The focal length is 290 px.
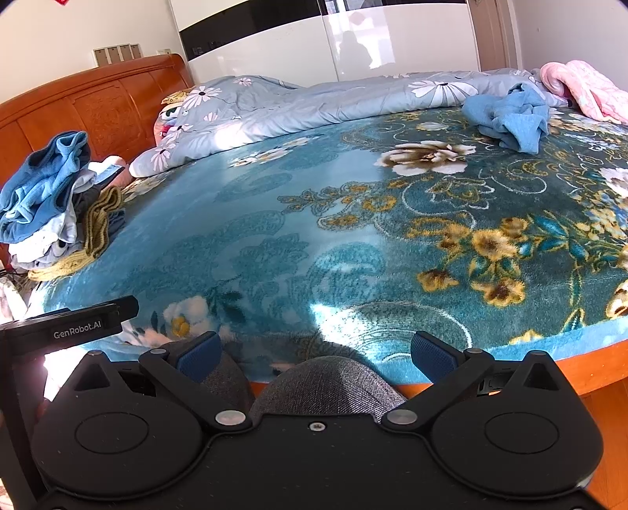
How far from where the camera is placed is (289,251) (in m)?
0.293

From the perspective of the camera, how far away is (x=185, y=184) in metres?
0.653

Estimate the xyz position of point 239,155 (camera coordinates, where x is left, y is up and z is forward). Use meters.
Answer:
(0.216, 0.284, 0.732)

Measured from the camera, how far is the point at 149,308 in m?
0.284

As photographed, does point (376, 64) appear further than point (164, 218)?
Yes

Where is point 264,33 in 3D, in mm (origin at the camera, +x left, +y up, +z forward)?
(383, 1580, 1552)

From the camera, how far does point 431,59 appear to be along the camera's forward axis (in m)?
1.539

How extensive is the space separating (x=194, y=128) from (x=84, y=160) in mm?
726

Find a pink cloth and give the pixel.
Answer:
(585,94)

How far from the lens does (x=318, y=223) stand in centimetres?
32.0

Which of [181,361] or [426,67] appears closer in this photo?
[181,361]

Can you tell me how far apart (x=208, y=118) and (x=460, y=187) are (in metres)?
1.156

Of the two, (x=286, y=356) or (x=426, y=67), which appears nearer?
(x=286, y=356)

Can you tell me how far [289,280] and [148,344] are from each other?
0.611 ft

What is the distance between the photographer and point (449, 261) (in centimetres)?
22.7

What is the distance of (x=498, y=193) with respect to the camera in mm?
278

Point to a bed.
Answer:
(275, 220)

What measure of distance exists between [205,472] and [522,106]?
569 mm

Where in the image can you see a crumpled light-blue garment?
(510, 116)

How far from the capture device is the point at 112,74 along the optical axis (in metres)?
0.951
